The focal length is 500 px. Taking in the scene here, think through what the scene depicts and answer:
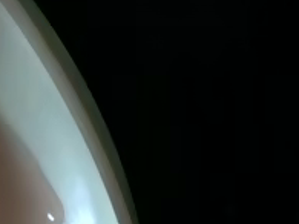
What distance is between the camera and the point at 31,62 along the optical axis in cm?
8.5

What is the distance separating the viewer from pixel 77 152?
88 millimetres

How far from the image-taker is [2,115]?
0.09 m

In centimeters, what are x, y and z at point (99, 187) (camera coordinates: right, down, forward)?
(-0.9, 1.4, 8.8)

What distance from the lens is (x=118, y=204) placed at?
0.288 feet

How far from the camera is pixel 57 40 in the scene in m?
0.08

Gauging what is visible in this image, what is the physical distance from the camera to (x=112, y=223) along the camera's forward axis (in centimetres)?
8.9

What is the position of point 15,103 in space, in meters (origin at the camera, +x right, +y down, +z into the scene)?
(-0.024, -0.001, 0.088)

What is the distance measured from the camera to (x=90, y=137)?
8.6 centimetres

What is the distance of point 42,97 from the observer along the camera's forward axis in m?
0.09

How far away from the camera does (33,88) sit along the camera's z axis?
8.7 cm

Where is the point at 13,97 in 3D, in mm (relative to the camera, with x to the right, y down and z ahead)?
(-24, -2, 88)
